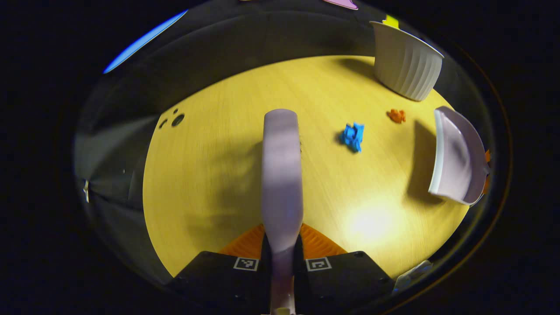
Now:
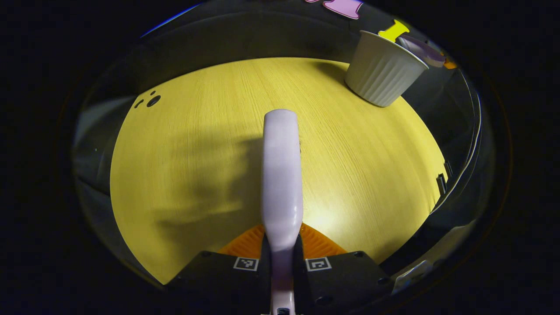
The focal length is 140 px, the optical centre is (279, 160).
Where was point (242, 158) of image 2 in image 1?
hidden
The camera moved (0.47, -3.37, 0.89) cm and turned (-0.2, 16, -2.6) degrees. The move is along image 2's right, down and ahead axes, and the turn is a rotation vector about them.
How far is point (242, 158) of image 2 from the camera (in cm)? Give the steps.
In image 1: hidden, so can't triangulate
Estimated depth ≈ 20.4 cm
